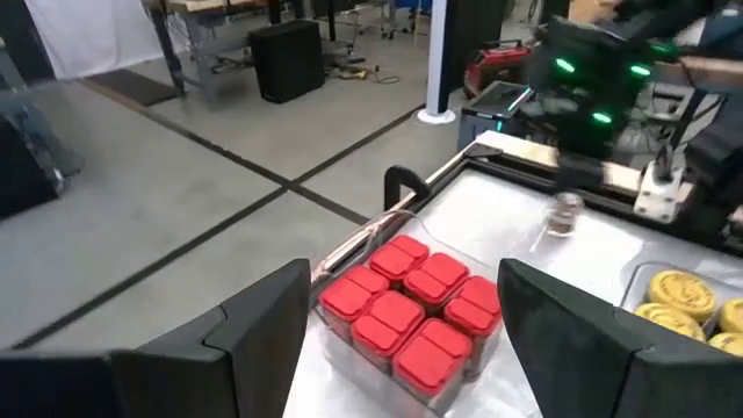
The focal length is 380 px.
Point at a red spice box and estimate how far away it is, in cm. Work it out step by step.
Position in the image: (432, 358)
Edge pixels: (412, 392), (461, 333)
Size in pixels = sqrt((461 - 412)^2 + (392 - 333)^2) = 77 px
True size ≈ 6.7 cm
Depth = focal length * true size / size in pixels = 380 * 6.7 / 77 = 33.1 cm
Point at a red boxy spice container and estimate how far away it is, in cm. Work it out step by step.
Position in the image: (386, 325)
Edge pixels: (366, 357), (403, 296)
Size in pixels = sqrt((403 - 366)^2 + (357 - 296)^2) = 71 px
True size ≈ 6.8 cm
Depth = focal length * true size / size in pixels = 380 * 6.8 / 71 = 36.4 cm
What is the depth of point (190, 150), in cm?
276.5
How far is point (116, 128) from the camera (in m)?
3.08
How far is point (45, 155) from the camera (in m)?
2.36
